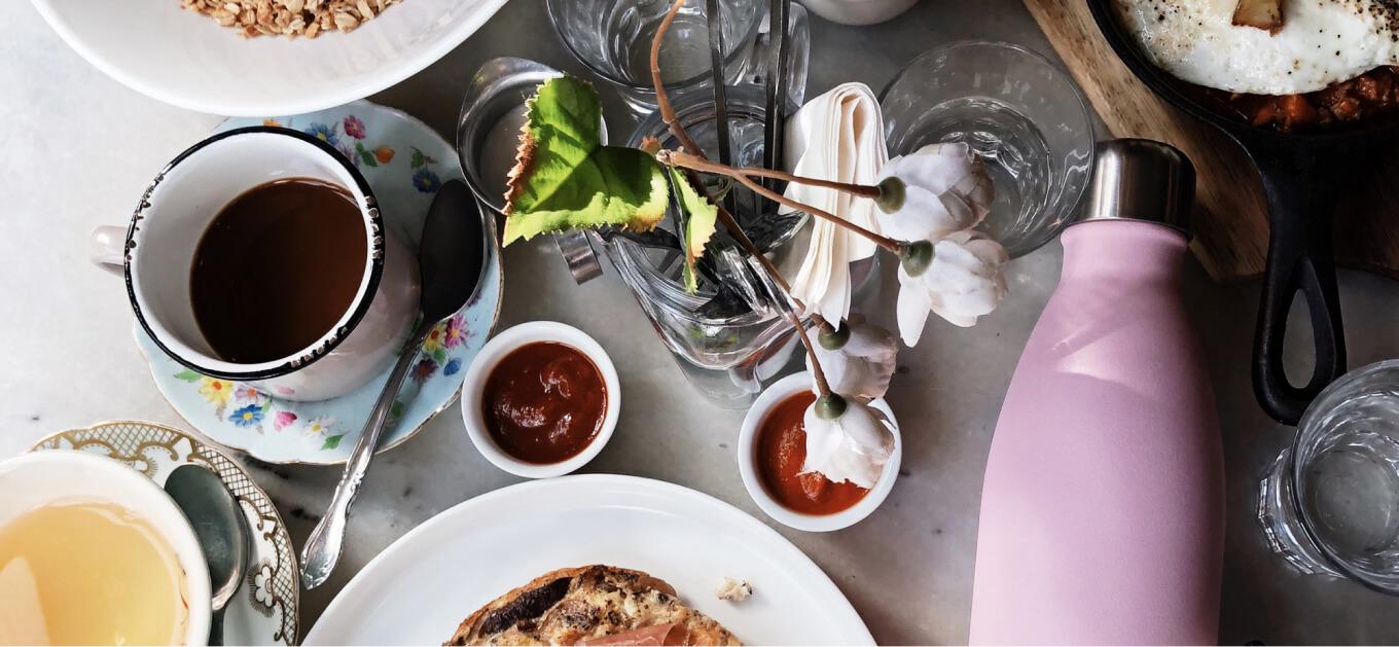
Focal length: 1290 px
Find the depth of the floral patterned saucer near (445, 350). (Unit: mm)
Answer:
Approx. 491 mm.
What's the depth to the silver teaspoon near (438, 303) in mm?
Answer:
Approx. 488 mm.
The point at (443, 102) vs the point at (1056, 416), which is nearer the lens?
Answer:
The point at (1056, 416).
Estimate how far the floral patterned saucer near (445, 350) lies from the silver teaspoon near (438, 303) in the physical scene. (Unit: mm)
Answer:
Approx. 18 mm.
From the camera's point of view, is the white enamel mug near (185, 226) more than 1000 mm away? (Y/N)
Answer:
N.
